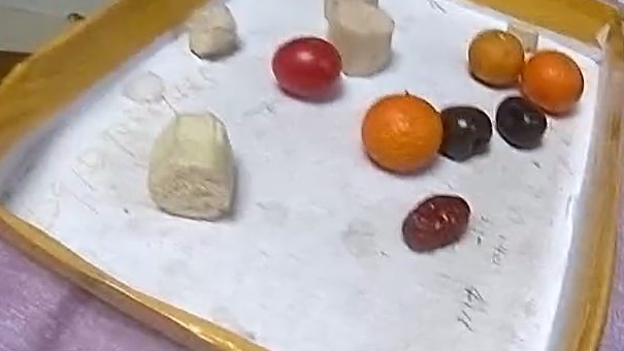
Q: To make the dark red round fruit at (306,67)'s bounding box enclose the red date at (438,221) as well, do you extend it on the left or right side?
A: Right.
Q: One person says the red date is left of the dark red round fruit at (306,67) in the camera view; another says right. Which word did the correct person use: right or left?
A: Right.
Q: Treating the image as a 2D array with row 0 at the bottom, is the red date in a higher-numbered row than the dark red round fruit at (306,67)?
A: No.
